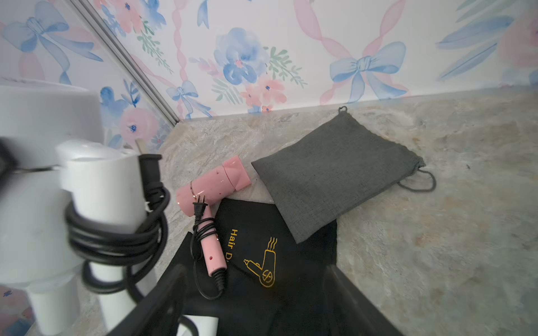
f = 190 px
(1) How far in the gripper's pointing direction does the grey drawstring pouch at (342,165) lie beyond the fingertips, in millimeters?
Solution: 289 millimeters
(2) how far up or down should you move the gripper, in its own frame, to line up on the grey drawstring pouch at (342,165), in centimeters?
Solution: down by 8.0 centimeters
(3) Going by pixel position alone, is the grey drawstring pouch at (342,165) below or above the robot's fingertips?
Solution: above
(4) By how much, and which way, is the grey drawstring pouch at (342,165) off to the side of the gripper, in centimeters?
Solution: right by 17.3 centimeters
